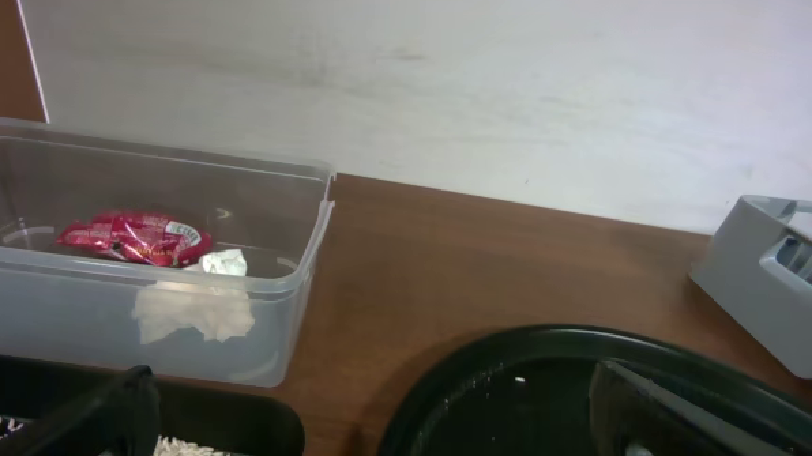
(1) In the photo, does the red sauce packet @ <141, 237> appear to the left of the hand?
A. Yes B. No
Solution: A. Yes
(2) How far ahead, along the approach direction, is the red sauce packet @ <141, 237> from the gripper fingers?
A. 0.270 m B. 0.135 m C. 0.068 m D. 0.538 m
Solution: A. 0.270 m
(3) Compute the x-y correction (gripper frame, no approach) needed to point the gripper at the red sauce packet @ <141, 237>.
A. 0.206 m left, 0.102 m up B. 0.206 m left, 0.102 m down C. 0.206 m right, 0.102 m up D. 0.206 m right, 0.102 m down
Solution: B. 0.206 m left, 0.102 m down
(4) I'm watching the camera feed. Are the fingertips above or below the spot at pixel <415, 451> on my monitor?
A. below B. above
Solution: B. above
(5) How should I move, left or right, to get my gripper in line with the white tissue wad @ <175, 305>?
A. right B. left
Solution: B. left
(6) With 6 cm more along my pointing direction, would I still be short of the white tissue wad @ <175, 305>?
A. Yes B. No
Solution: A. Yes
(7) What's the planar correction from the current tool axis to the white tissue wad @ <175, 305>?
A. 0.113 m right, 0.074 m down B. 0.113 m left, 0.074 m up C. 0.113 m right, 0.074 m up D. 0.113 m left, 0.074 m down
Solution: D. 0.113 m left, 0.074 m down
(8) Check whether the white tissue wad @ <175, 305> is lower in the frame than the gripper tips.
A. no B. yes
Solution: A. no
